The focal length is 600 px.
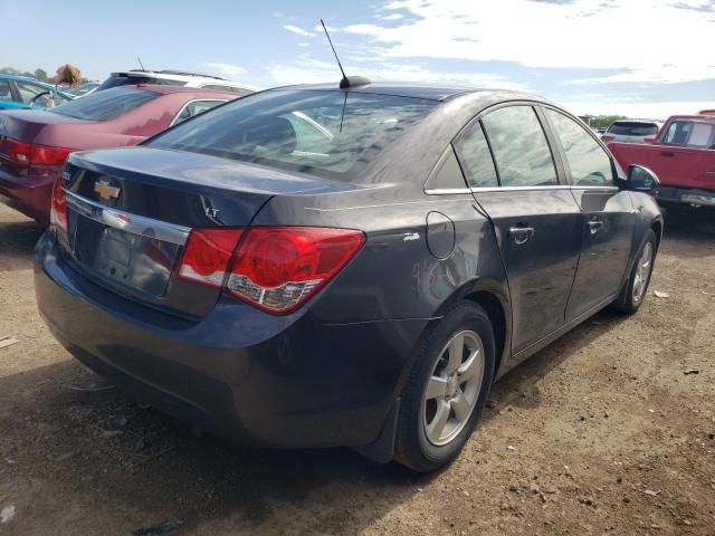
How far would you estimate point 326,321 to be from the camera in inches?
75.7

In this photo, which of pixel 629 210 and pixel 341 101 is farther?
pixel 629 210

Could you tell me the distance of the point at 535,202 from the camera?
296cm

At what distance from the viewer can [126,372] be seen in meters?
2.15

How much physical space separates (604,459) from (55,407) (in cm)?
261

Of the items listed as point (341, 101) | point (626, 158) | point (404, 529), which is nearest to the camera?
point (404, 529)

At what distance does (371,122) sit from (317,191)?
0.71 meters

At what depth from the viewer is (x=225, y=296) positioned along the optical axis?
75.1 inches

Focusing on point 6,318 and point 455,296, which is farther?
point 6,318

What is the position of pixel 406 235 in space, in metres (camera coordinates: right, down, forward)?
(0.17, -0.12, 2.14)

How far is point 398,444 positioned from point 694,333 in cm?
331

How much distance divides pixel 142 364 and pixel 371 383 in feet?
2.60

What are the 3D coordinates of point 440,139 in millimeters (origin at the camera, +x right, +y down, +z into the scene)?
(351, -545, 2535)

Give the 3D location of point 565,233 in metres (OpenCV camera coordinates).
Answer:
(1.09, -0.18, 3.14)

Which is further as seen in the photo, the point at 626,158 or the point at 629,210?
the point at 626,158

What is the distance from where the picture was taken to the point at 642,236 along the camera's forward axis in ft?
14.6

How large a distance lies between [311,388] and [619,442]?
182 centimetres

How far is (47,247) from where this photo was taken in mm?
2623

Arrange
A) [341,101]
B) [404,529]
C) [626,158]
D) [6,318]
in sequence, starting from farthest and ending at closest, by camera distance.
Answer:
[626,158] > [6,318] > [341,101] > [404,529]

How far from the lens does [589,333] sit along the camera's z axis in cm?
447

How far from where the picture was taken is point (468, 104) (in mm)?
2797

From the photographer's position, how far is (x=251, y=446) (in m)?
2.04

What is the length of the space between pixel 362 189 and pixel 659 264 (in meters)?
5.90
